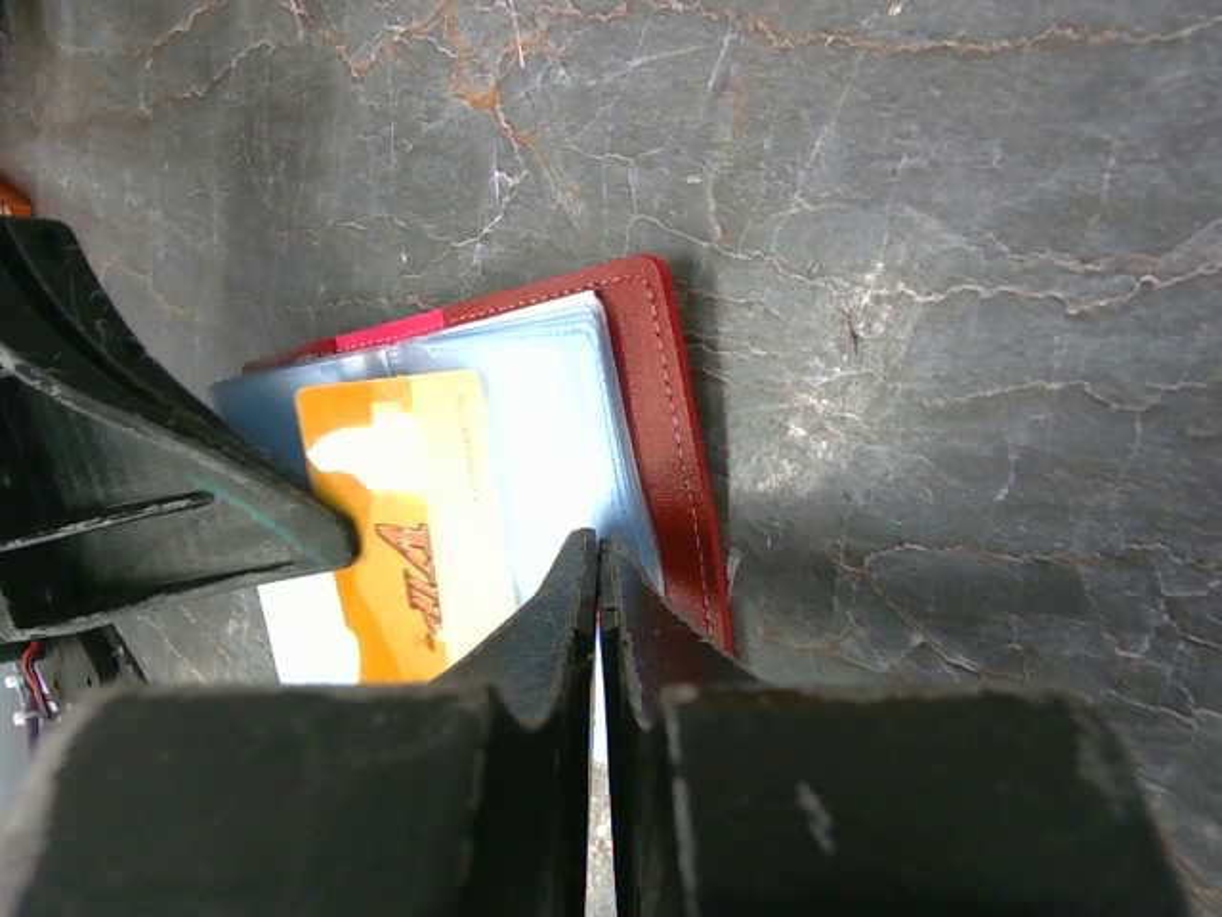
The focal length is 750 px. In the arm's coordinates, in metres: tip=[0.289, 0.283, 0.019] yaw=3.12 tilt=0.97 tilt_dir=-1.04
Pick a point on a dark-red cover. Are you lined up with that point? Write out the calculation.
Dark-red cover: at (634, 287)
Where the gripper would land if lowered straight down: (629, 539)
Offset right in the picture ≈ 0.009 m
Offset up in the picture ≈ 0.051 m
Picture right, in the arm's axes = (cos(yaw), sin(yaw)) = (cos(3.12), sin(3.12)) = (-1.000, 0.022)
Picture up, in the arm's axes = (-sin(yaw), cos(yaw)) = (-0.022, -1.000)
Move = offset right × picture right + offset up × picture up = 0.009 × (-1.000, 0.022) + 0.051 × (-0.022, -1.000) = (-0.010, -0.051) m
New position = tip + move = (0.289, 0.283) + (-0.010, -0.051) = (0.279, 0.232) m
Distance to move = √((-0.010)² + (-0.051)²) = 0.052 m
Lined up (within 0.02 m)? 0.052 ≥ 0.02, so no
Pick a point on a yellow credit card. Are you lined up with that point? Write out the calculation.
Yellow credit card: at (396, 447)
Where the gripper would land if lowered straight down: (629, 539)
Offset right in the picture ≈ -0.052 m
Offset up in the picture ≈ 0.019 m
Picture right, in the arm's axes = (cos(yaw), sin(yaw)) = (cos(3.12), sin(3.12)) = (-1.000, 0.022)
Picture up, in the arm's axes = (-sin(yaw), cos(yaw)) = (-0.022, -1.000)
Move = offset right × picture right + offset up × picture up = -0.052 × (-1.000, 0.022) + 0.019 × (-0.022, -1.000) = (0.052, -0.020) m
New position = tip + move = (0.289, 0.283) + (0.052, -0.020) = (0.341, 0.263) m
Distance to move = √(0.052² + (-0.020)²) = 0.056 m
Lined up (within 0.02 m)? 0.056 ≥ 0.02, so no
